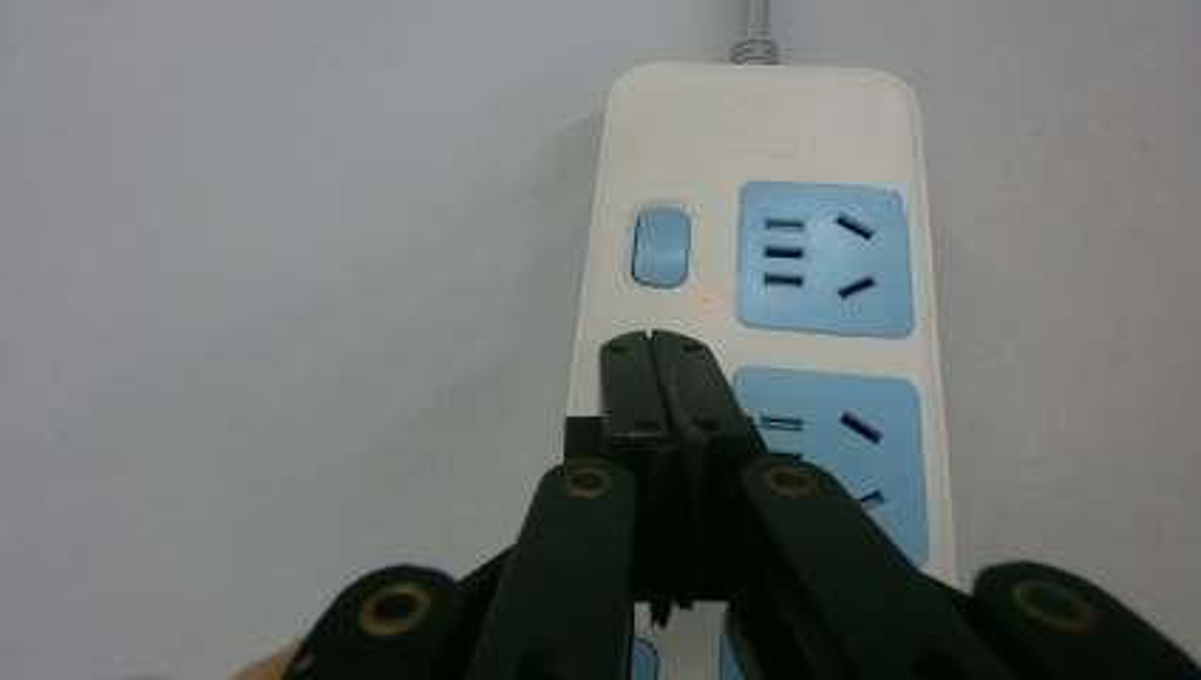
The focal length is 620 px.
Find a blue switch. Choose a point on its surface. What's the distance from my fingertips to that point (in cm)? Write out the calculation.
Where the fingertips would meet: at (653, 381), depth ≈ 11.4 cm
Blue switch: at (658, 247), depth ≈ 12.9 cm
Forward = object depth - fingertip depth = 12.9 - 11.4 = 1.5 cm
Right of the fingertips ≈ 0.2 cm
Down from the fingertips ≈ -2.7 cm
Straight-line distance = √(forward² + right² + down²) = √(1.5² + 0.2² + (-2.7)²) = 3.1 cm
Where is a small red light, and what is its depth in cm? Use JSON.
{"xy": [706, 301], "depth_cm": 12.4}
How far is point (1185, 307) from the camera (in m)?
0.145
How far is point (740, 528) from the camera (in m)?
0.072
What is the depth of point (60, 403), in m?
0.159
